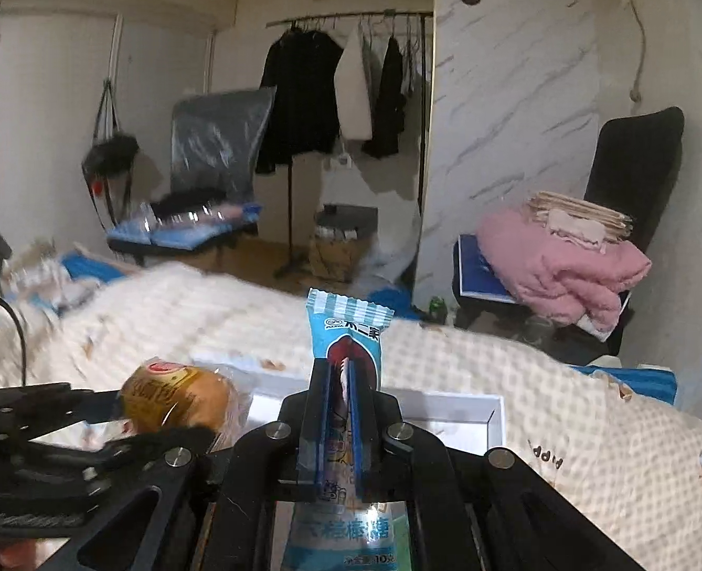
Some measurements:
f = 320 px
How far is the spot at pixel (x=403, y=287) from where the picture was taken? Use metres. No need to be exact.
Approximately 1.44 m.

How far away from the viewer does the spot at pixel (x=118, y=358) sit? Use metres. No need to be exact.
The depth is 0.30 m.

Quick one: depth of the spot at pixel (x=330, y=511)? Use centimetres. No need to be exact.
8 cm from the camera.

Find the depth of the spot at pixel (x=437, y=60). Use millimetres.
The spot at pixel (x=437, y=60) sits about 918 mm away.

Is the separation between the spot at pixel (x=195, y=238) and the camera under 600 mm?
no

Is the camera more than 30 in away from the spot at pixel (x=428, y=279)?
yes

